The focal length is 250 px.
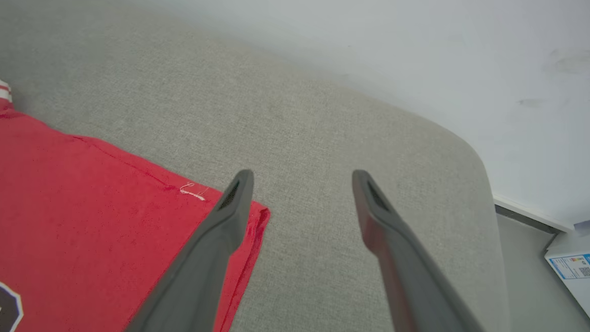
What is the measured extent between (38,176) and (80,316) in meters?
0.128

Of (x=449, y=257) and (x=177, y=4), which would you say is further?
(x=177, y=4)

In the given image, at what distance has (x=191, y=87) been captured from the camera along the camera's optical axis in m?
0.303

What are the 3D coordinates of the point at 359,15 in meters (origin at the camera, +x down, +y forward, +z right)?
(-0.262, 0.423, 0.113)

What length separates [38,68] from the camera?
269 mm

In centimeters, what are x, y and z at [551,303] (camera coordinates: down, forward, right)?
(42.2, 70.6, 78.1)

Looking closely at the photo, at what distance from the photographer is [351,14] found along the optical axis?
0.427 metres

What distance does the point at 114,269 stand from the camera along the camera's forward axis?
199 millimetres

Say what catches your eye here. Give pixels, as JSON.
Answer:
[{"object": "white box", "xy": [578, 268]}]

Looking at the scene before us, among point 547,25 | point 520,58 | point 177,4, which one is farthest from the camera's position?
point 177,4

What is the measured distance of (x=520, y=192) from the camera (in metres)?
0.670

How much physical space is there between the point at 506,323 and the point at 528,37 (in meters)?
0.421

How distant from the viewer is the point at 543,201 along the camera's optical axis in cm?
67.6

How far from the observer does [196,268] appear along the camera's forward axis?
0.066 metres

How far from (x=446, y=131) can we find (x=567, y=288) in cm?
83.3

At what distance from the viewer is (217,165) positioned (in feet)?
0.851

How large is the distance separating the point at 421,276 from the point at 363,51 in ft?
1.607

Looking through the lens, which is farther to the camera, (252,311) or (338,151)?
(338,151)
